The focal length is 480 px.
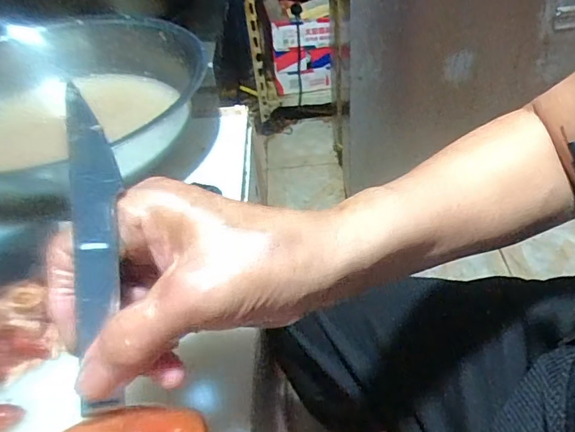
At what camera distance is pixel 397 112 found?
3.439 ft

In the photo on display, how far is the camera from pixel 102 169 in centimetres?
21.1

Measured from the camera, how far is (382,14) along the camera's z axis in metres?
0.915

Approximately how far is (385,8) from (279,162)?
71.2 cm

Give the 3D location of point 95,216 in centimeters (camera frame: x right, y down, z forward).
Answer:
(-7.8, 0.0, 21.3)

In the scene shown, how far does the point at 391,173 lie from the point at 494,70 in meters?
0.340

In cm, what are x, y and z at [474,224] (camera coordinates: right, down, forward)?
(11.1, 0.5, 27.3)

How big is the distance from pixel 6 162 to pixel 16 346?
0.279m

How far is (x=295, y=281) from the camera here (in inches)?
8.16

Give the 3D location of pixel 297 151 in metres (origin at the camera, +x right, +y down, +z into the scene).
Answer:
(0.042, -0.214, 1.588)

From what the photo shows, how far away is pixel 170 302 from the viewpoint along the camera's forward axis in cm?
19.6

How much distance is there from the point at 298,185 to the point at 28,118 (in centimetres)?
94.1

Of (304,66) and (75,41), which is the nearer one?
(75,41)

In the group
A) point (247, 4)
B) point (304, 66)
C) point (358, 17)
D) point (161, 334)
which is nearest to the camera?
point (161, 334)

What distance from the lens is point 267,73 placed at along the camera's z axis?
1527 millimetres

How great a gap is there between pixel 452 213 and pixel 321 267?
0.310ft

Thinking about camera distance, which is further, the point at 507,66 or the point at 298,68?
the point at 298,68

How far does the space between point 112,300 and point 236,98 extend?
5.646 ft

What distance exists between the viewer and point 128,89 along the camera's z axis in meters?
0.605

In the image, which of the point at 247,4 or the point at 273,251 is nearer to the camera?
the point at 273,251

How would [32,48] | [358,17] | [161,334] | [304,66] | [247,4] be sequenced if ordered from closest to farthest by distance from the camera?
[161,334] < [32,48] < [358,17] < [247,4] < [304,66]

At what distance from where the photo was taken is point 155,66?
0.588 metres

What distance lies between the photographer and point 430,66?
973 mm
